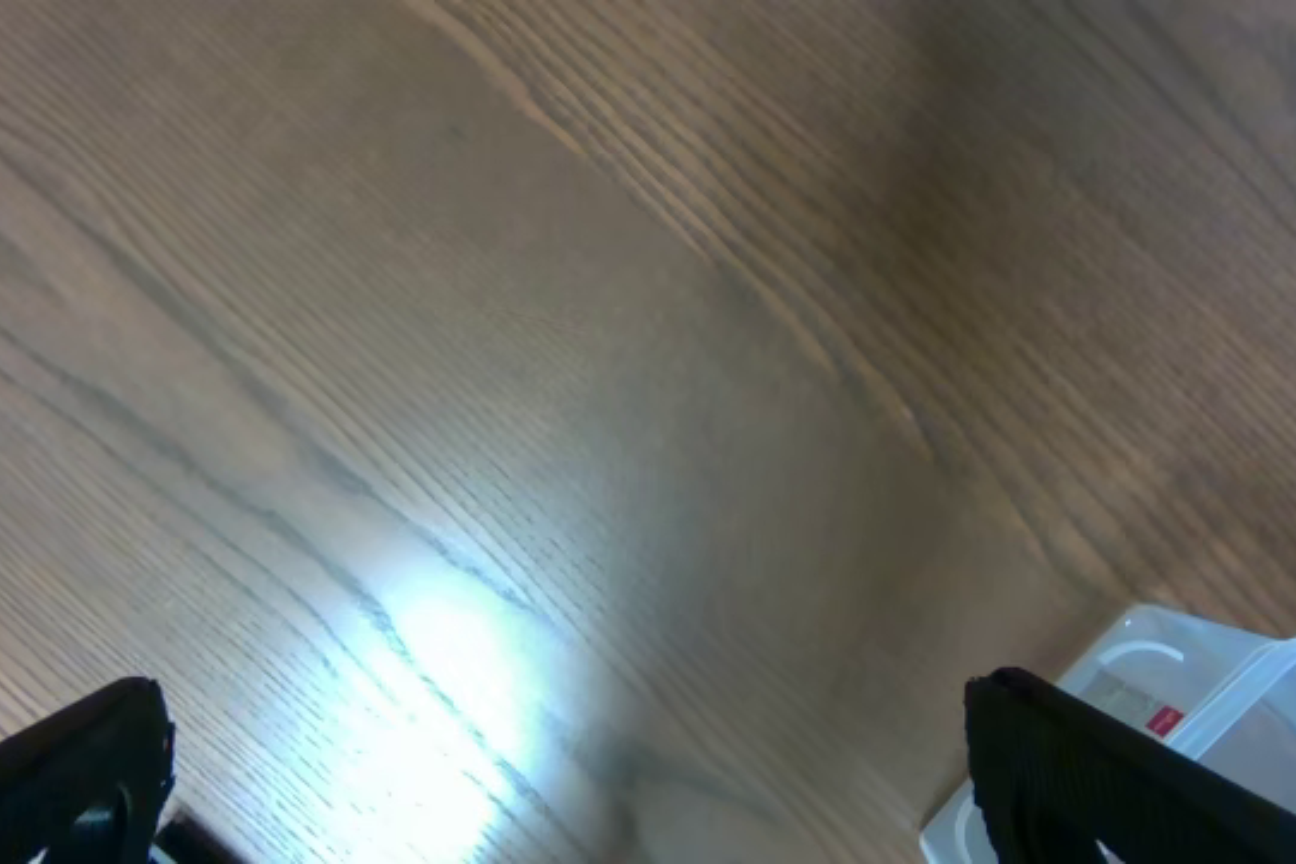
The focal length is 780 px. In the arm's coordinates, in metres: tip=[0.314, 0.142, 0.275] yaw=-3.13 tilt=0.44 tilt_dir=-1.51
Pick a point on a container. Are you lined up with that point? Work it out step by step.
Container: at (1237, 694)
Where the gripper would land: (602, 494)
Gap right in the picture ~ 0.229 m
Gap up in the picture ~ -0.060 m
Picture right, in the arm's axes = (cos(yaw), sin(yaw)) = (cos(-3.13), sin(-3.13)) = (-1.000, -0.012)
Picture up, in the arm's axes = (-sin(yaw), cos(yaw)) = (0.012, -1.000)
Move = gap right * picture right + gap up * picture up = 0.229 * (-1.000, -0.012) + (-0.060) * (0.012, -1.000) = (-0.230, 0.057) m
Target = tip + move = (0.314, 0.142) + (-0.230, 0.057) = (0.084, 0.199) m
Distance to move = sqrt((-0.230)**2 + 0.057**2) = 0.237 m
Lined up (within 0.02 m)? 0.237 >= 0.02, so no
